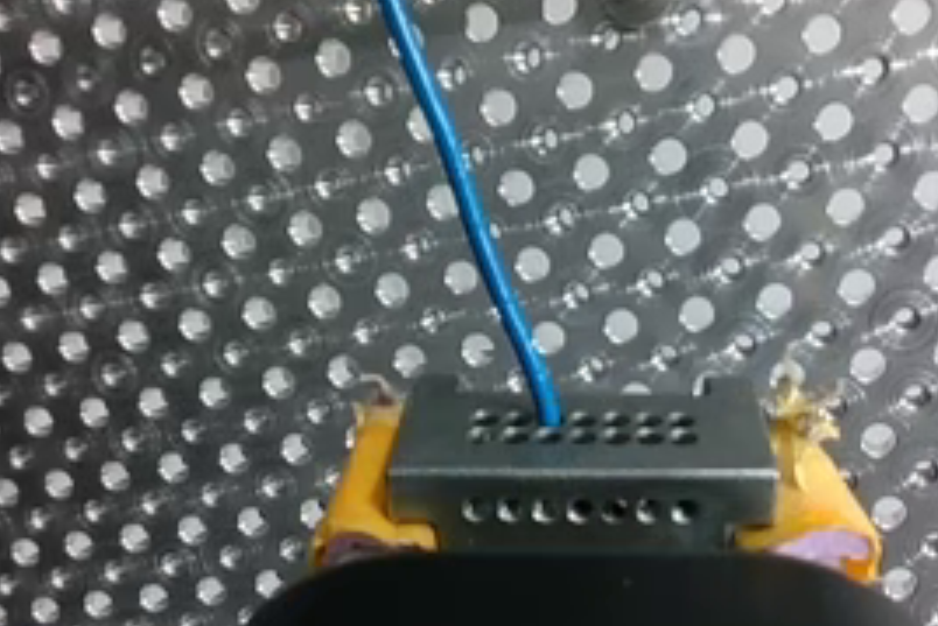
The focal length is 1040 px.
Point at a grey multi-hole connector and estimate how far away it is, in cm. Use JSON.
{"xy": [649, 477], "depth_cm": 11.8}
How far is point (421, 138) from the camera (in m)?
0.273
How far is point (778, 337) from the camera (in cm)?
26.9
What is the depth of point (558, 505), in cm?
12.0
